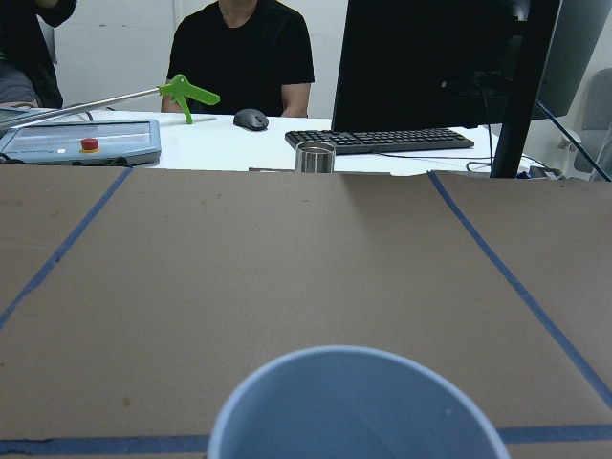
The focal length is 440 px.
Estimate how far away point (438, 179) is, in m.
0.603
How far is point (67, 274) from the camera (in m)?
0.362
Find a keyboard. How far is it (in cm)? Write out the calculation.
Position in the image: (441, 138)
Endpoints: (289, 143), (469, 140)
Apparent span = √((469 − 289)² + (143 − 140)²) = 180 px
Real span ≈ 44.3 cm
Distance = focal length × real span / apparent span = 440 × 44.3 / 180 = 108.3 cm
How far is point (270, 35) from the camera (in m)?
1.385
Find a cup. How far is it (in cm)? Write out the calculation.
Position in the image: (316, 157)
Endpoints: (295, 157), (334, 157)
Apparent span = 334 − 295 = 39 px
Real span ≈ 5.4 cm
Distance = focal length × real span / apparent span = 440 × 5.4 / 39 = 60.9 cm
